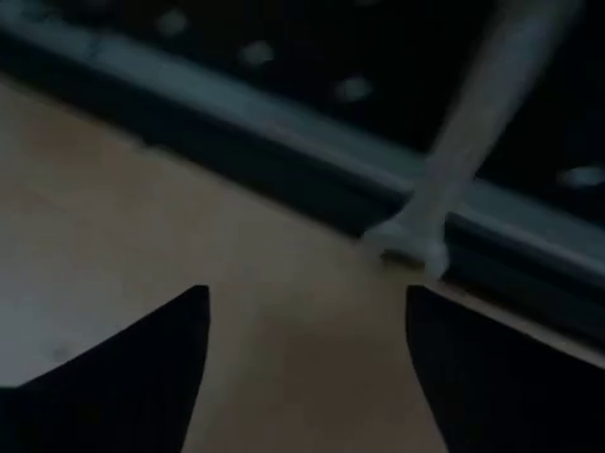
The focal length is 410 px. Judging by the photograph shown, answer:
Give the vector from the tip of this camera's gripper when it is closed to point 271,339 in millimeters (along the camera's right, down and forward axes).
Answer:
(-12, 22, 39)

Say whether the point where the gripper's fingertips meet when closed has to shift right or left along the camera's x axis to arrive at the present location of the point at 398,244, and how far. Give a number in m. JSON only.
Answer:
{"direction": "right", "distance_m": 0.030}

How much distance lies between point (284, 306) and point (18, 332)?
0.103 m

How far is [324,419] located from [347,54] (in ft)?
0.379

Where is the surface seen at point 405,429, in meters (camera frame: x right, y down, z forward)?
(0.034, 0.068, 0.139)

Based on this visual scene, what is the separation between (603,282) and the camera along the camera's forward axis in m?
0.139

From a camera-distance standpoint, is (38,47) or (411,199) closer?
(411,199)

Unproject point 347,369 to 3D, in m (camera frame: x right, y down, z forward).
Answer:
(0.015, 0.050, 0.146)

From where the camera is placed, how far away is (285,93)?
137mm

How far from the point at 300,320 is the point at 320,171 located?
0.182ft

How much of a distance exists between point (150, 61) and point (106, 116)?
0.038 meters

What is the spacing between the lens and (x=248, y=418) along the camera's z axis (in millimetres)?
139

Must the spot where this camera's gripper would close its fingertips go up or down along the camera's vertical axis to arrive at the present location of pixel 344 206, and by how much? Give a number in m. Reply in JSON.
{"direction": "up", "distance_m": 0.026}

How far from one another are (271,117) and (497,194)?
0.080 m

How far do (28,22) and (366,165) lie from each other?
0.178 m

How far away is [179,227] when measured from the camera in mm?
165

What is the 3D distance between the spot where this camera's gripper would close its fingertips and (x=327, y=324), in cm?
4.6

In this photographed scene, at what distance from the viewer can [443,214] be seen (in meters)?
0.120

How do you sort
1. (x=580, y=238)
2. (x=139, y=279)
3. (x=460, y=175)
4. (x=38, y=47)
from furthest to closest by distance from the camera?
(x=38, y=47) > (x=139, y=279) > (x=580, y=238) > (x=460, y=175)

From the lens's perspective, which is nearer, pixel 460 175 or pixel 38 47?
pixel 460 175

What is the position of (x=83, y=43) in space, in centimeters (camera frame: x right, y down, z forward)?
(-9.6, -8.1, 17.1)

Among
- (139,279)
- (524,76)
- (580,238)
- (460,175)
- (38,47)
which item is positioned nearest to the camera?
(524,76)

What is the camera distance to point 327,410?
140 mm

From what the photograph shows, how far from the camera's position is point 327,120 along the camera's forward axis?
0.138 metres

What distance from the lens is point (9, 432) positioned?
0.034 meters

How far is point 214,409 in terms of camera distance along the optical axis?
139 millimetres

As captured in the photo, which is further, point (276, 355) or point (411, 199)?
point (276, 355)
